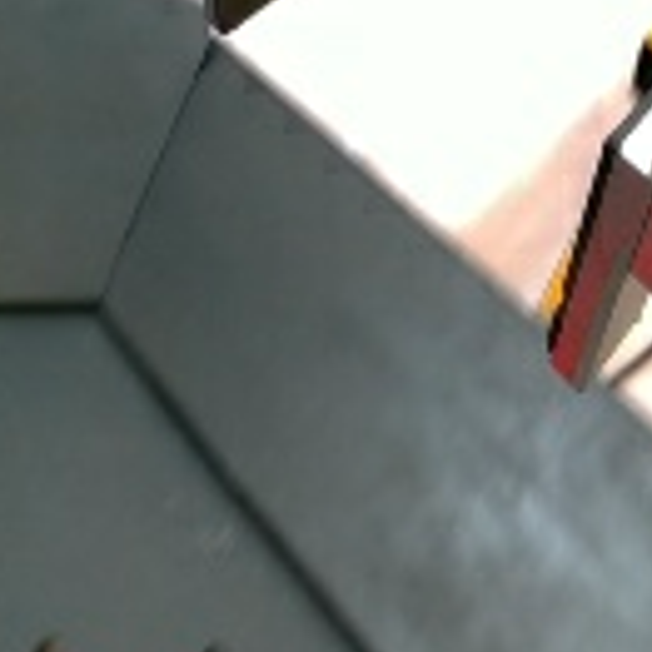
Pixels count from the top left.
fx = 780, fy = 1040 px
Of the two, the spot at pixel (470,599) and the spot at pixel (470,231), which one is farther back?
Between the spot at pixel (470,231) and the spot at pixel (470,599), the one that lies farther from the camera is the spot at pixel (470,231).
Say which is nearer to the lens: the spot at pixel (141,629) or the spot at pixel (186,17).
Between the spot at pixel (141,629) and the spot at pixel (186,17), the one more in the foreground is the spot at pixel (141,629).
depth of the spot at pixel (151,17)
The camera depth at the spot at pixel (151,17) is 0.628 m.
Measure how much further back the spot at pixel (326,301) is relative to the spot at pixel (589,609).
Relative to the spot at pixel (589,609), the spot at pixel (326,301) is further back by 0.106 m.
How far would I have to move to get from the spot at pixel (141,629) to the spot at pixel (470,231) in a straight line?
A string stretched from the spot at pixel (141,629) to the spot at pixel (470,231) would measure 0.359 m.
